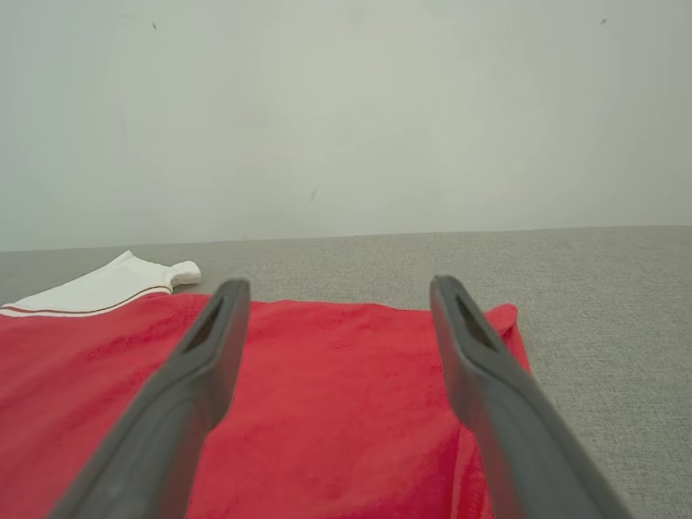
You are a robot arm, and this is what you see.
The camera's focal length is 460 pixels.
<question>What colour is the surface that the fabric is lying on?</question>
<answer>Grey</answer>
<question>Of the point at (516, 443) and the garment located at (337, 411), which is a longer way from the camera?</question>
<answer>garment located at (337, 411)</answer>
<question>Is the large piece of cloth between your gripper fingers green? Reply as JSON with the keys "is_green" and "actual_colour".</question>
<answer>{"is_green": false, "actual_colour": "red"}</answer>
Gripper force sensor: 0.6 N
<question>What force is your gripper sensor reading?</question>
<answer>0.6 N</answer>
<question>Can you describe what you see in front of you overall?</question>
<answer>A red piece of fabric with a white section at the far left is spread over a grey, textured surface. Behind it is a plain pale wall with a few small marks. My two dark gripper fingers reach into the view from the bottom.</answer>
